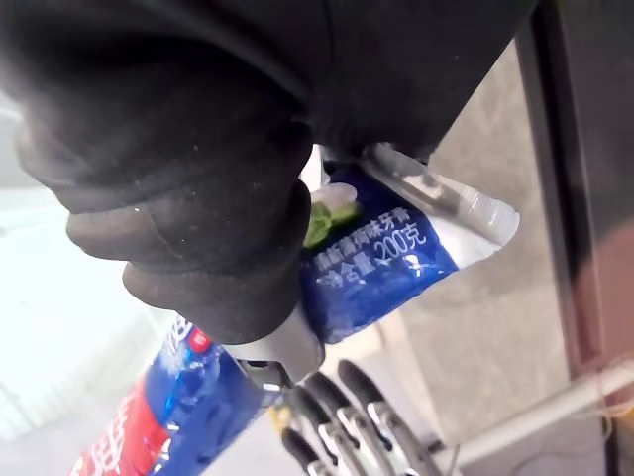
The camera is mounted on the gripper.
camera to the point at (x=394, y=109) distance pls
About 0.073 meters from the camera.
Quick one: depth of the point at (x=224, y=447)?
It's 0.088 meters away.
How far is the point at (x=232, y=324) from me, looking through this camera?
Maybe 0.064 meters.
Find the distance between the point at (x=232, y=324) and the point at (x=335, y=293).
About 0.030 meters, straight-line.
